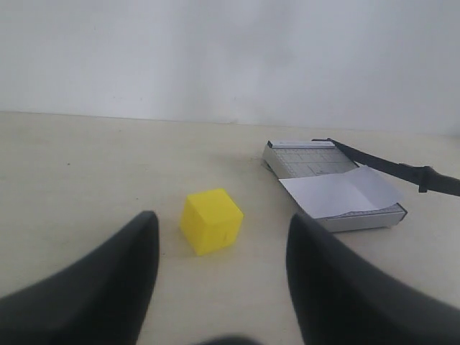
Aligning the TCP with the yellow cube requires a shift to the left.
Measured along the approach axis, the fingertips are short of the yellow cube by 12 inches.
